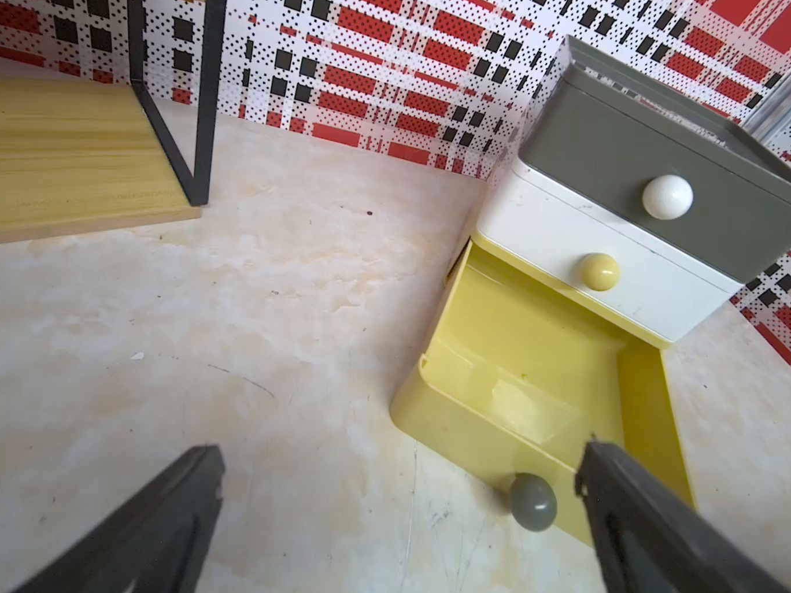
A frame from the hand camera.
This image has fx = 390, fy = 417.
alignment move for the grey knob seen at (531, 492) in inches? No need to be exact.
3 inches to the right and 6 inches down.

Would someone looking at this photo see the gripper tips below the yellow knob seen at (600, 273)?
Yes.

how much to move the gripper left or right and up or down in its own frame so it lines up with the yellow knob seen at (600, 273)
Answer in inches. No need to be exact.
It's 6 inches to the right and 3 inches down in the gripper's frame.

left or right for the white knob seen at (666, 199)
It's right for the white knob seen at (666, 199).

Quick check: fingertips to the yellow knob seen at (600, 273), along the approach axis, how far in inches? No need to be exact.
8 inches from the fingertips.

